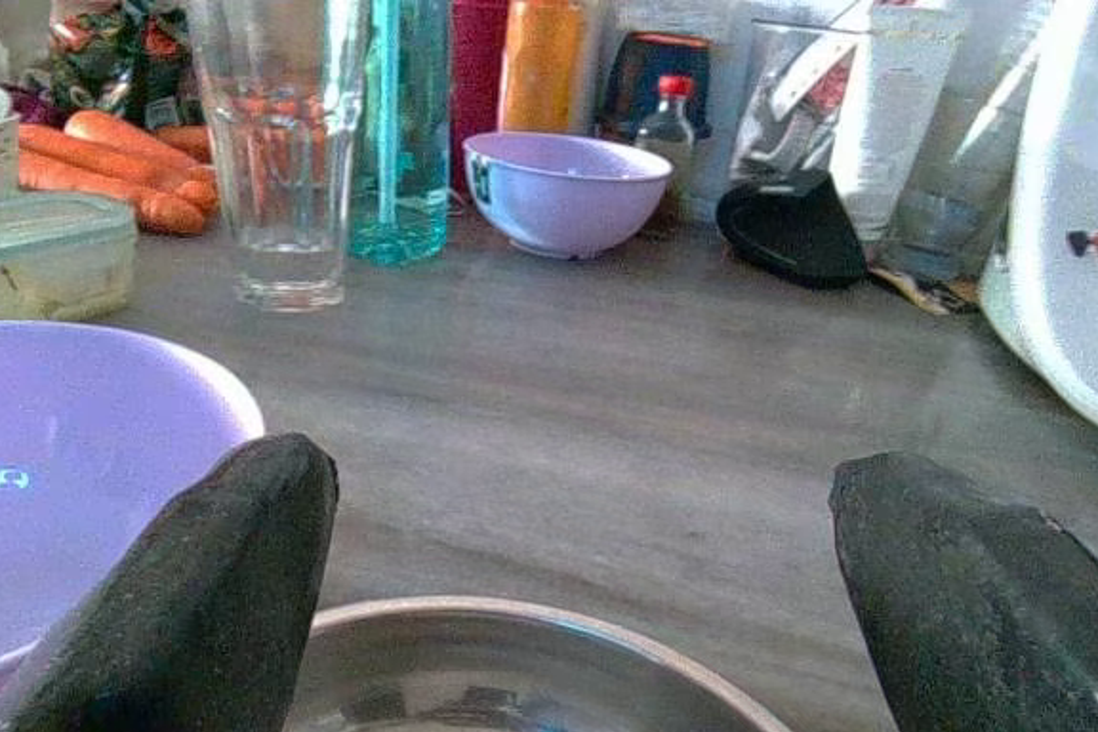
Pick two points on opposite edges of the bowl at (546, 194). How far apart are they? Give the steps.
Real size ≈ 12.1 cm
Edges: (471, 187), (655, 205)
Size in pixels = √((655 - 471)² + (205 - 187)²) = 185 px
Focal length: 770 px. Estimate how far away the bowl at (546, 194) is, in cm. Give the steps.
Depth = focal length × real size / size in pixels = 770 × 12.1 / 185 = 50.4 cm
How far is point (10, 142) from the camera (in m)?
0.392
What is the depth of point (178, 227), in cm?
47.7
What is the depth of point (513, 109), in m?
0.578
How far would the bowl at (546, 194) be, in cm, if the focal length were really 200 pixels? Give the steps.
Depth = focal length × real size / size in pixels = 200 × 12.1 / 185 = 13.1 cm
